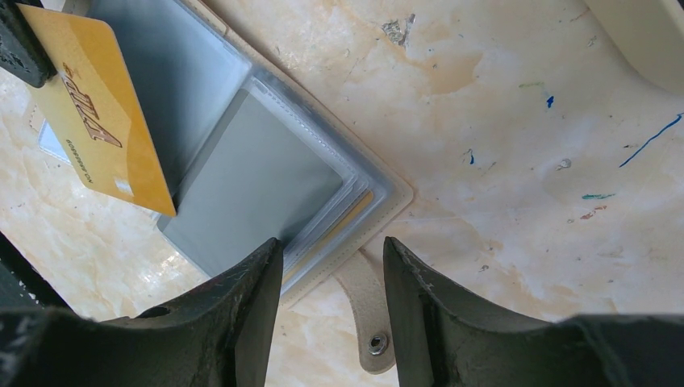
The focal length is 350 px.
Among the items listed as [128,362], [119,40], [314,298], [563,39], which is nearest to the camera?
[128,362]

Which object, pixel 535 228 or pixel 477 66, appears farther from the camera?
pixel 535 228

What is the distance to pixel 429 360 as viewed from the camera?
75 mm

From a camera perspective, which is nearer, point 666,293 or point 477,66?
point 477,66

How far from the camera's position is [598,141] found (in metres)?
0.130

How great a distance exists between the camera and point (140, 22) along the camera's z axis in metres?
0.136

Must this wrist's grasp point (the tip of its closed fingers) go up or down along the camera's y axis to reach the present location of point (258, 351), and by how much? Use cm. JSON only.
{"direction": "down", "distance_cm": 2.5}

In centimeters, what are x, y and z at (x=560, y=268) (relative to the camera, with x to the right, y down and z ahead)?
(9.7, 3.2, 15.4)

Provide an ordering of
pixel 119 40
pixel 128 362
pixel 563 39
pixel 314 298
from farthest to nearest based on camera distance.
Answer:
pixel 314 298 > pixel 119 40 > pixel 563 39 > pixel 128 362

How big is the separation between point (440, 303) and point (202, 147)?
116 mm

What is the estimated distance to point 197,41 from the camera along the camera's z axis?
13.4cm

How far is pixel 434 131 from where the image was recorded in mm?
141

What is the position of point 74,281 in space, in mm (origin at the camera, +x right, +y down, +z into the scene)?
(-174, 56, 224)

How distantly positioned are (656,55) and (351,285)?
0.464ft

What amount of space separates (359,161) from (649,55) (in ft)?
0.310

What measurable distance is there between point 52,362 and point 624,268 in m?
0.189

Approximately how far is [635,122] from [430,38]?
8.1 centimetres

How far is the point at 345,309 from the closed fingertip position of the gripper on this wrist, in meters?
0.056

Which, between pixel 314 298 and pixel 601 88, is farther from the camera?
pixel 314 298

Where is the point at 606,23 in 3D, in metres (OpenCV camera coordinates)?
(0.083, -0.054, 0.109)

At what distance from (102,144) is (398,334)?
13.9cm

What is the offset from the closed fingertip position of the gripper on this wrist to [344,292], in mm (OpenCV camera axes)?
(5, 28, 28)

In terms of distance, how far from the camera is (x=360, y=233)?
163 mm

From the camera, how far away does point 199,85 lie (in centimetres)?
14.1

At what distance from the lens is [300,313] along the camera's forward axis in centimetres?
19.6

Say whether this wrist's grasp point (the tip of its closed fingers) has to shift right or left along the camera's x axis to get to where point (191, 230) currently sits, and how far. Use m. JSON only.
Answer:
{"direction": "left", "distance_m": 0.065}

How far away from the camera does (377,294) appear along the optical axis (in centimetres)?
16.3
